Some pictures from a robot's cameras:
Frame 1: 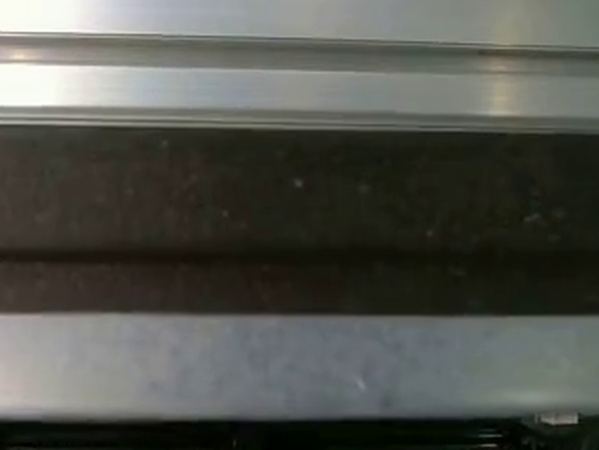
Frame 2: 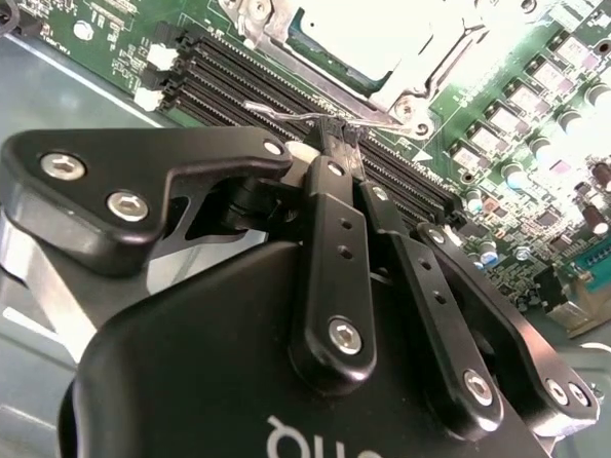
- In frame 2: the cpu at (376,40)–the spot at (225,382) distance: 13.7 cm
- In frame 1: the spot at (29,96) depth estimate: 22.6 cm
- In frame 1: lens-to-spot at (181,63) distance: 23.2 cm
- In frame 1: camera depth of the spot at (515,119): 24.8 cm
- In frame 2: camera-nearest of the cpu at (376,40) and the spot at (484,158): the cpu at (376,40)
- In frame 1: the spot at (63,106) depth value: 22.7 cm
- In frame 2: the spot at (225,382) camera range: 6.0 cm
